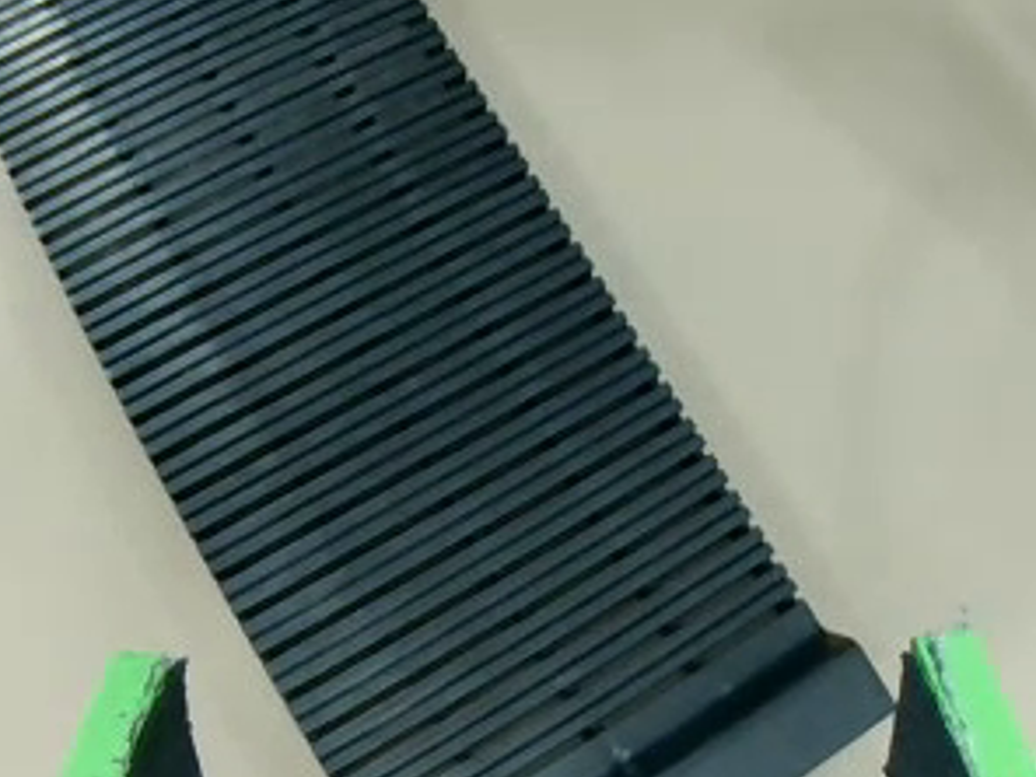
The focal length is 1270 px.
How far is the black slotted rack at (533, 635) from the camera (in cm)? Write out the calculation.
True size: about 17.6 cm
Edge pixels: (151, 454), (552, 204)
Apparent size = sqrt((552 - 151)^2 + (454 - 204)^2) = 473 px
Depth = focal length * true size / apparent size = 1270 * 17.6 / 473 = 47.3 cm
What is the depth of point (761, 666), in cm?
43.9
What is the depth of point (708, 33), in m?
0.55
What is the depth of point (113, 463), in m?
0.45
